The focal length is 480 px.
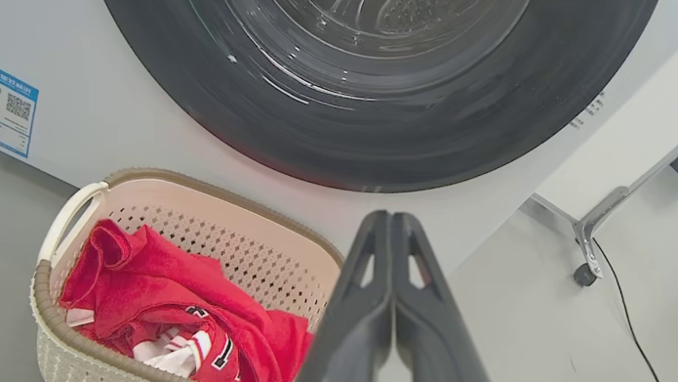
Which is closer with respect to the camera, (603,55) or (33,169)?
(603,55)

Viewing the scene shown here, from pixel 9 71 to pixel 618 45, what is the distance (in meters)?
0.583

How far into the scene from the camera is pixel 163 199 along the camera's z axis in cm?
53.3

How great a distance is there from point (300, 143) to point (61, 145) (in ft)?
0.941

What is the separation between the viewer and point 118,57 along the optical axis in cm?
48.7

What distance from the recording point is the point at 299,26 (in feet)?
1.529

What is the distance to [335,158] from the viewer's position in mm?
481

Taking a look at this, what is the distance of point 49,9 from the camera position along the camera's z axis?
0.467 m

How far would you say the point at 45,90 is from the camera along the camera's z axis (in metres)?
0.522

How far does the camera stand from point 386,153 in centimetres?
46.7

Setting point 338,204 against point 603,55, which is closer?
point 603,55

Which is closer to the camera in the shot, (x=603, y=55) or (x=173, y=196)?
(x=603, y=55)

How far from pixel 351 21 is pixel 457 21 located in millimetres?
102

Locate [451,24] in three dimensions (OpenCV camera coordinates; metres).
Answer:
(0.107, -0.156, 0.435)

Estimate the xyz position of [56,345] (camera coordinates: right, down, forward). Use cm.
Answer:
(-21.1, 11.6, 37.7)

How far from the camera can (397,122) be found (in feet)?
1.502

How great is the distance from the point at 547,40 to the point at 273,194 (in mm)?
342

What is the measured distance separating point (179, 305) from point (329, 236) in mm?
196

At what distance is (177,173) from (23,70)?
0.612ft

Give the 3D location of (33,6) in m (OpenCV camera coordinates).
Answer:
(-0.289, -0.176, 0.467)

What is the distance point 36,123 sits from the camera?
0.549 m
